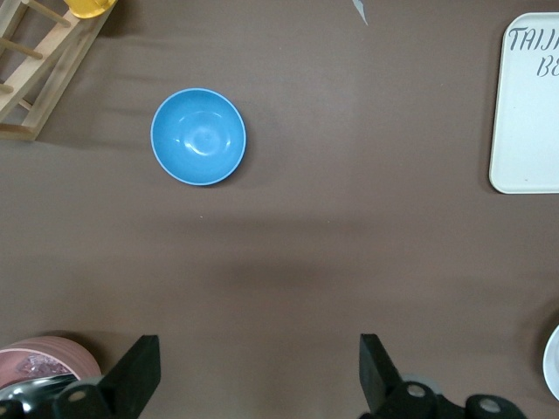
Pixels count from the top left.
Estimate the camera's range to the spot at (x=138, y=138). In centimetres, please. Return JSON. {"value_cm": 52.8}
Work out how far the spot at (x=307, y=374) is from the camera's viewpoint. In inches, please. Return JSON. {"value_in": 23.8}
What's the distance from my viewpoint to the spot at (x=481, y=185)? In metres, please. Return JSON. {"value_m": 0.544}
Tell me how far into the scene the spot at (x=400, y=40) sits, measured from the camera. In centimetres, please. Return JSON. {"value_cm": 50.4}
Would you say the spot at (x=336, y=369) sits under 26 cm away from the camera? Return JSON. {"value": false}
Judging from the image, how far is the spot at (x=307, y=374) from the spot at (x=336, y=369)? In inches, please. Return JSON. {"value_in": 2.1}
